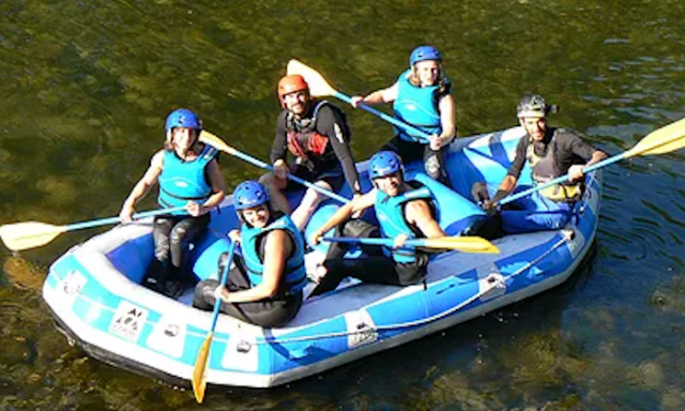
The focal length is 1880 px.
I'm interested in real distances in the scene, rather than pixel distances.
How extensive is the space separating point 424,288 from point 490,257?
37.9 inches

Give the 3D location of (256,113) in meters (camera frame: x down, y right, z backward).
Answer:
(-0.99, -0.93, -20.39)

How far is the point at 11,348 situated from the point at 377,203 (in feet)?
9.46

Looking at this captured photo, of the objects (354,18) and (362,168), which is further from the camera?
(354,18)

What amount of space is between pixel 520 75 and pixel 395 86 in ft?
20.0

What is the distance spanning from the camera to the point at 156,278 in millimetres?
14141

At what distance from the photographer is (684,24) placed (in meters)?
25.4

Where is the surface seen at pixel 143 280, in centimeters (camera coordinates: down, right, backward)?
(57, -149, -1411)

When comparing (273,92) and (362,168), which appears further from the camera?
(273,92)

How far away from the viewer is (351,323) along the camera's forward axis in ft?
43.3

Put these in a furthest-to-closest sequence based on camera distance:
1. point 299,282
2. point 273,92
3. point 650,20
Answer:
point 650,20 → point 273,92 → point 299,282

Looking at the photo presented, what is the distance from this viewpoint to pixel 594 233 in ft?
53.2

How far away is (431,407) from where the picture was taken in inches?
520

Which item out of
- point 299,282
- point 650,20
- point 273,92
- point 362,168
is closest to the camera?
point 299,282

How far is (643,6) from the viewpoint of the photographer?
26.2m

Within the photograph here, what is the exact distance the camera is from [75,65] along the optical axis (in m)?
21.6

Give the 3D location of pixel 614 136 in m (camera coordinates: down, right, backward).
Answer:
(-0.74, 2.91, -20.08)

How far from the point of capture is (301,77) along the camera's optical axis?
14.4 m

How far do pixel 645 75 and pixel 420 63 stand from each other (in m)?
7.42

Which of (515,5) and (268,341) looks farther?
(515,5)

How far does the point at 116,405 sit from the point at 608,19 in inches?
553

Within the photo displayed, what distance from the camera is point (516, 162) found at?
50.7 feet

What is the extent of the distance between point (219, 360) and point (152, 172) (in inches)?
81.9
